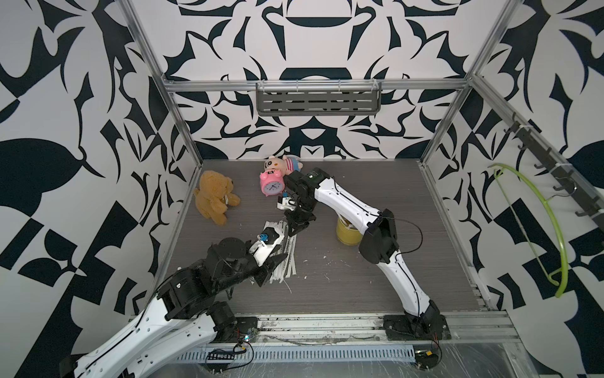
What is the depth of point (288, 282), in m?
0.85
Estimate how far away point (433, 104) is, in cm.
103.6
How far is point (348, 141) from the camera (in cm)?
118.2
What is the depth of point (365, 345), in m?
0.73
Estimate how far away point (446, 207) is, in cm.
111.3
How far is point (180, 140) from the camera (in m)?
1.12
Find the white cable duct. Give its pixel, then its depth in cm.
(253, 353), 69.3 cm
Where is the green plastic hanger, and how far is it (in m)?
(496, 171), 0.803 m
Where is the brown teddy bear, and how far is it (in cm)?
(214, 195), 88.1 cm
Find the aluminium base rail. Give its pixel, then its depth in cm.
(497, 328), 77.7 cm
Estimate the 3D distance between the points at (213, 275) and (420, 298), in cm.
54.7
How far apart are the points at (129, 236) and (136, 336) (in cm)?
43.9
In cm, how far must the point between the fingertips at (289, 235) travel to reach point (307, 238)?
13.6
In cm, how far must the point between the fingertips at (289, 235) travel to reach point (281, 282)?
17.0
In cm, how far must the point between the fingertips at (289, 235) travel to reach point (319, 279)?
19.5
